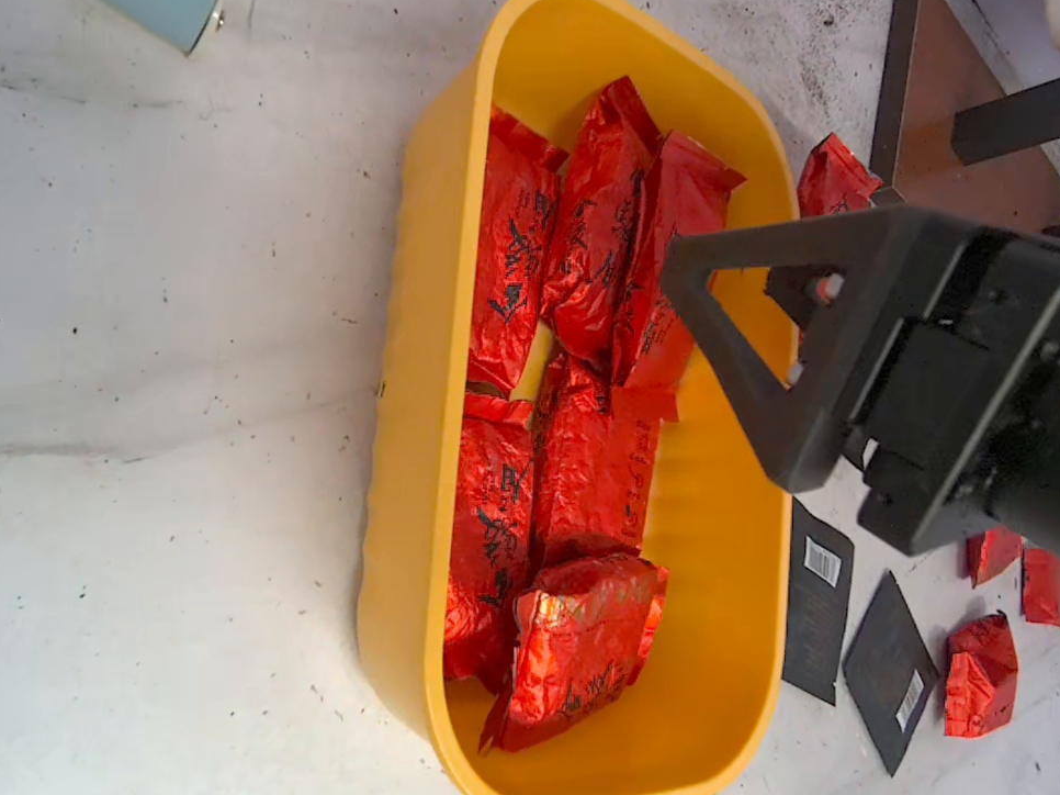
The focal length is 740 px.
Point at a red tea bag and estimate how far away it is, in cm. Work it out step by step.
Location: (521, 180)
Opposite edges: (497, 389), (530, 128)
Apparent size = sqrt((530 - 497)**2 + (389 - 128)**2) = 263 px
Actual size ~ 9.2 cm
Depth = focal length * actual size / apparent size = 740 * 9.2 / 263 = 25.9 cm
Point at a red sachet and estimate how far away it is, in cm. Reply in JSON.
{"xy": [595, 601], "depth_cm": 25.6}
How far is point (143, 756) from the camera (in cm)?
21.5
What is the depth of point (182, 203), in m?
0.227
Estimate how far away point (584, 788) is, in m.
0.231
